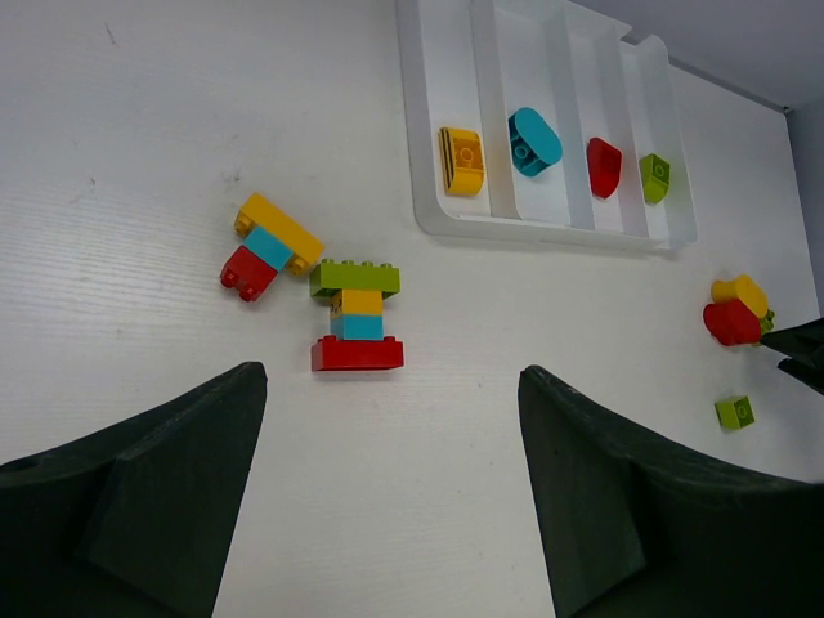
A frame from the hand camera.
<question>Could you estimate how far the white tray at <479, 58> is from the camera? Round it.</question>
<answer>The camera is 50 centimetres from the white tray at <479, 58>.</answer>
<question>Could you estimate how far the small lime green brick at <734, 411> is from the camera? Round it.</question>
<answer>The camera is 56 centimetres from the small lime green brick at <734, 411>.</answer>
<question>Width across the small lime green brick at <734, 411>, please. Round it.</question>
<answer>Close to 4 centimetres.</answer>
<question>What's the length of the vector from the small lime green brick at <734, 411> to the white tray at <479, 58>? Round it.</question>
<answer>About 47 centimetres.</answer>
